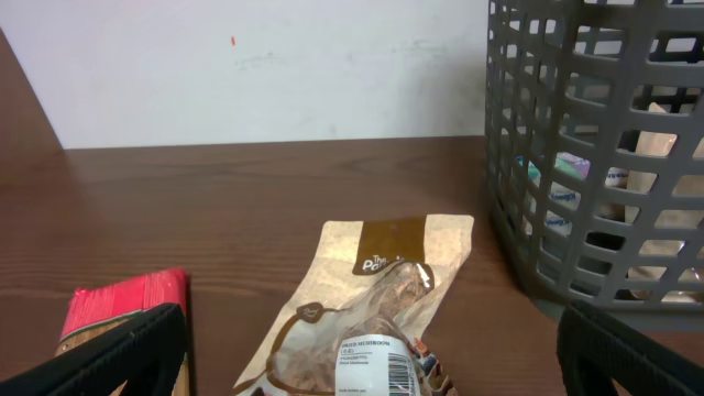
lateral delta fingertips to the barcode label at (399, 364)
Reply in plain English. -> Should be 0.027 m right.
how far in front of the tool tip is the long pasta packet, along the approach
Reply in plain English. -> 0.088 m forward.
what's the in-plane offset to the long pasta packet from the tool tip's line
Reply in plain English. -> The offset is 0.006 m left and 0.109 m down.
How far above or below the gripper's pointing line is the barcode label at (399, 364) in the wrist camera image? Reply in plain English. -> Should be 0.106 m down.
